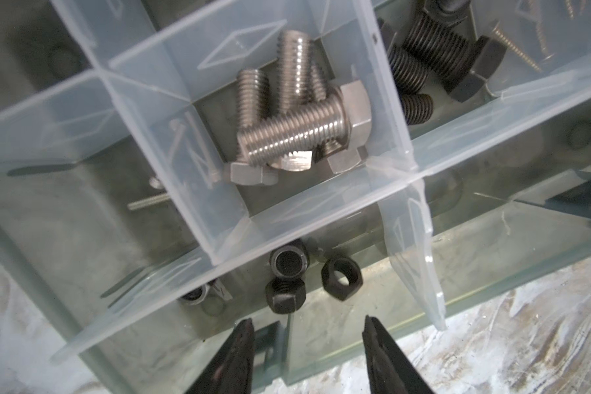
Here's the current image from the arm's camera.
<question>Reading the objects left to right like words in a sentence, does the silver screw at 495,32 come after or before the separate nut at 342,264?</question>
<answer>after</answer>
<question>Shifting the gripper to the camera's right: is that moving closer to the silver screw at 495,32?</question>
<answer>yes</answer>
